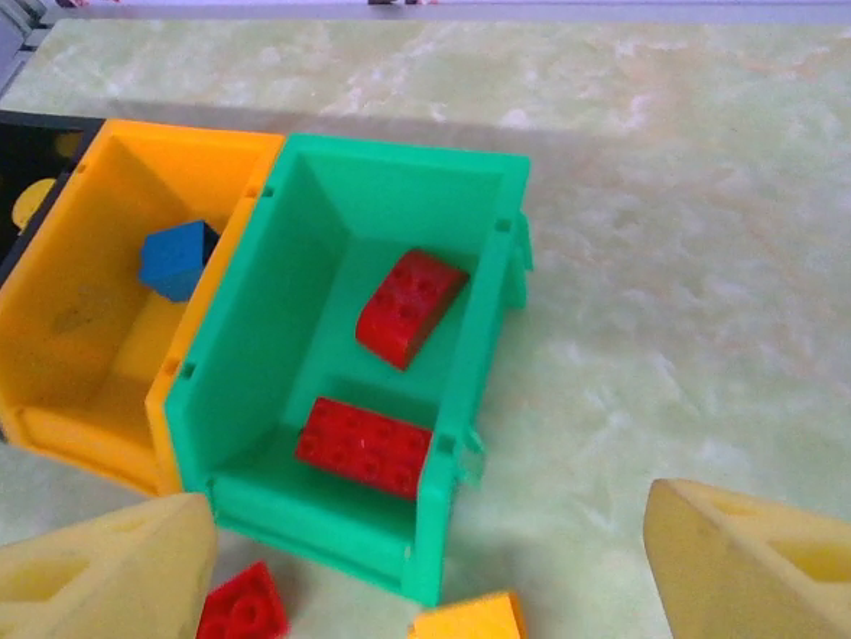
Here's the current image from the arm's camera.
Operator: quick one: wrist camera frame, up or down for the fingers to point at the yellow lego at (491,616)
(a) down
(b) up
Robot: a
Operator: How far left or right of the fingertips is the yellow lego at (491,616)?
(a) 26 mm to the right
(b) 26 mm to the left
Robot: a
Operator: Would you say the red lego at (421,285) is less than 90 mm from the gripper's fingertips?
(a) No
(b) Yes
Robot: a
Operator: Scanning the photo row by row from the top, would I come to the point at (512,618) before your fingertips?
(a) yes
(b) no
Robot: b
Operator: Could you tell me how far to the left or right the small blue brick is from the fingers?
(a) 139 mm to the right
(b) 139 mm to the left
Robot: b
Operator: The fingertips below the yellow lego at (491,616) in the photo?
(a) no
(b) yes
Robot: a
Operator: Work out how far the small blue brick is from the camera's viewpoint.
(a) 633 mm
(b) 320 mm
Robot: b
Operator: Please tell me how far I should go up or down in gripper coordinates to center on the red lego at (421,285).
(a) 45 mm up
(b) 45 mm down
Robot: b
